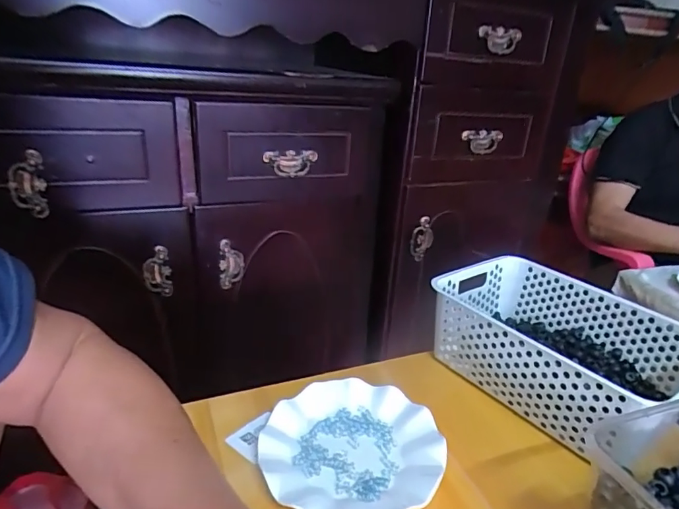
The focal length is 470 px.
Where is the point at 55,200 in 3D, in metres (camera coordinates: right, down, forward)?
(-0.385, -0.074, 0.681)

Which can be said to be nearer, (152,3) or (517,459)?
(517,459)

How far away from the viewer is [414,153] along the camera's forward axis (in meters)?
0.813

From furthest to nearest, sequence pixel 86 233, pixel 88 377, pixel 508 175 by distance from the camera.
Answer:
pixel 508 175 → pixel 86 233 → pixel 88 377

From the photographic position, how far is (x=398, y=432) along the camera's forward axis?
1.686 feet

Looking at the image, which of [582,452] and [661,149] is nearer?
[582,452]

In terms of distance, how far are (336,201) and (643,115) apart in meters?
0.846

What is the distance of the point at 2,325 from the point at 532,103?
858 millimetres

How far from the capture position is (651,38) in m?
1.217

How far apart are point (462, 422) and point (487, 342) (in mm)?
293

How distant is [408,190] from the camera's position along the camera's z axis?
2.766 ft

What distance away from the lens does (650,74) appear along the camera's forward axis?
1079mm

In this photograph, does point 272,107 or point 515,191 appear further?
point 515,191

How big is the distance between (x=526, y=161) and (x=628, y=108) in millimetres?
519

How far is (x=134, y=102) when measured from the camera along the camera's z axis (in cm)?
66.8

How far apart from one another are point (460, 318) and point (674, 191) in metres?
0.823

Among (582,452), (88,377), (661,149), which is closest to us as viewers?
(88,377)

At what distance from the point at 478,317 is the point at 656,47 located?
3.793ft

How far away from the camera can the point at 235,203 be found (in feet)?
2.580

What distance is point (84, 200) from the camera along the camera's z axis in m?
0.696

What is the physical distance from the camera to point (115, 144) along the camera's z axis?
68.5cm

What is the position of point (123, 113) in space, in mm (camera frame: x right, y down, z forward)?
(-291, -192, 671)

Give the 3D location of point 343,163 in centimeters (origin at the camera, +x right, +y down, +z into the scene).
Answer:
(0.9, -15.5, 80.2)
